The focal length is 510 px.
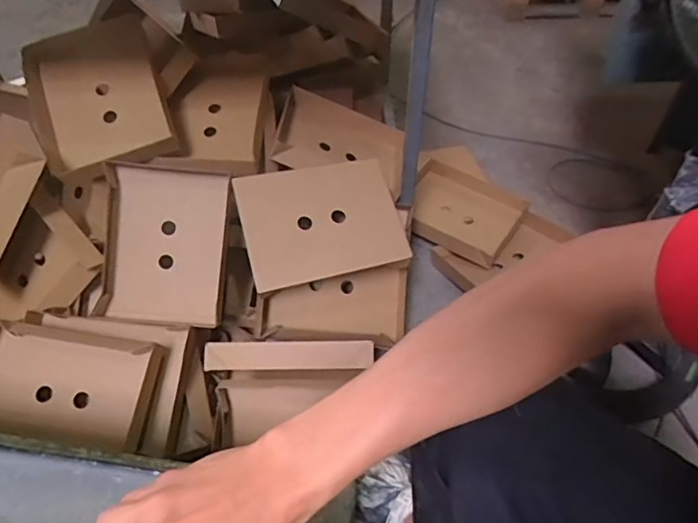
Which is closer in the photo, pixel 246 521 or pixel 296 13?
pixel 246 521

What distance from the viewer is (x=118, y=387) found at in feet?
3.146

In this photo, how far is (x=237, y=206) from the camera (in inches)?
40.30

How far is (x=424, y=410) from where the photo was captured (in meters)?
0.306

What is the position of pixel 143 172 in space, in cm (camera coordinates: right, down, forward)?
(-41.9, -18.1, 103.5)

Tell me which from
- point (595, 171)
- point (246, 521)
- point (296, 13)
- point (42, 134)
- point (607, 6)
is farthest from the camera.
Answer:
point (607, 6)

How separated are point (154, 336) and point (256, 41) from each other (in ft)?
2.618

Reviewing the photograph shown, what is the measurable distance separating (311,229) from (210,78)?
0.483 metres

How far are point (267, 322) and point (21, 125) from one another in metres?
0.643

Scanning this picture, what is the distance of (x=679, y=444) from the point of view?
1.091 meters

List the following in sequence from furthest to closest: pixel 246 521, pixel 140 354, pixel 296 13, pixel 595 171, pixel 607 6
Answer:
pixel 607 6 → pixel 595 171 → pixel 296 13 → pixel 140 354 → pixel 246 521

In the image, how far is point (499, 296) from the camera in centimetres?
30.5

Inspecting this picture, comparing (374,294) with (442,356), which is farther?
(374,294)

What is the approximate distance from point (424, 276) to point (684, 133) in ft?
2.653

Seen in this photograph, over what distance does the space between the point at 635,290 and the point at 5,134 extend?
3.839ft

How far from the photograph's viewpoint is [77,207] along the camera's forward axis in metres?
1.180

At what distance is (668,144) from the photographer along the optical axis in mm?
1447

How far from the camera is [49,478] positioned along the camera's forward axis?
668 mm

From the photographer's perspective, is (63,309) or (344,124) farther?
(344,124)

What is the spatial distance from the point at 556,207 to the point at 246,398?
1.080 m

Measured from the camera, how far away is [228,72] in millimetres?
1221

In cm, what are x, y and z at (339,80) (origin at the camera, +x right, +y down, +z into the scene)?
(-2.7, -48.5, 136.1)

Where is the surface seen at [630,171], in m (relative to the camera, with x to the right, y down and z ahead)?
(0.829, -0.265, 1.493)
